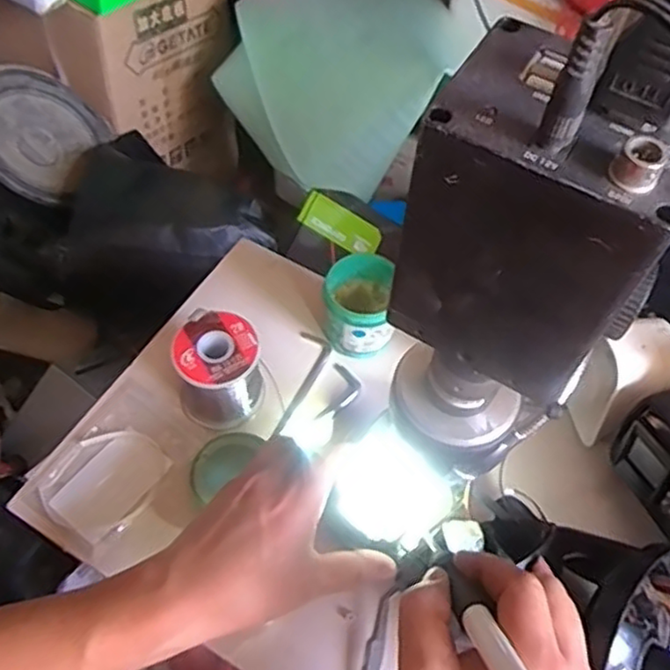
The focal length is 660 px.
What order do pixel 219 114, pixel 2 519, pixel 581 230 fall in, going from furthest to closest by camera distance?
pixel 219 114
pixel 2 519
pixel 581 230

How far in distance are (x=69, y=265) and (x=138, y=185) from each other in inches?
5.92

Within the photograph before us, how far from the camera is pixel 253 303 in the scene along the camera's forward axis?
0.584 m

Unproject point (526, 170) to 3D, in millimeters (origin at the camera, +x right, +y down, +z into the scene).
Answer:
(45, -38, 155)

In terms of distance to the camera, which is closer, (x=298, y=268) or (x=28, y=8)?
(x=298, y=268)

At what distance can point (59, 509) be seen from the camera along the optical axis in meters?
0.484

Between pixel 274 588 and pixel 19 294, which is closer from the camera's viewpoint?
pixel 274 588

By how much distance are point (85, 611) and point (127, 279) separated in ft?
1.712

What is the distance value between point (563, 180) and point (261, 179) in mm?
1195

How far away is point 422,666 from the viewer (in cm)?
30.0

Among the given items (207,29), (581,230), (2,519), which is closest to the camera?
(581,230)

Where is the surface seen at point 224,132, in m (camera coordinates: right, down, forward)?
(-0.189, -0.348, 1.140)

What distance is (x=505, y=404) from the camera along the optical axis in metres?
0.290

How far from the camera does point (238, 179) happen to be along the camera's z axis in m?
1.290

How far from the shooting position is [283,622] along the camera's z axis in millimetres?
444

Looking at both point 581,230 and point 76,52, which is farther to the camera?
point 76,52

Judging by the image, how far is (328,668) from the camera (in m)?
0.428

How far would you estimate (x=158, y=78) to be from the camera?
0.975 m

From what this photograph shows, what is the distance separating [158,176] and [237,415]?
1.617ft

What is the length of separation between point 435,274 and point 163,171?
30.85 inches

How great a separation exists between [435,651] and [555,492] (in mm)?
228

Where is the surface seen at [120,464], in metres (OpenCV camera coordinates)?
(-0.162, 0.097, 0.499)

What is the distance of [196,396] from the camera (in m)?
0.526
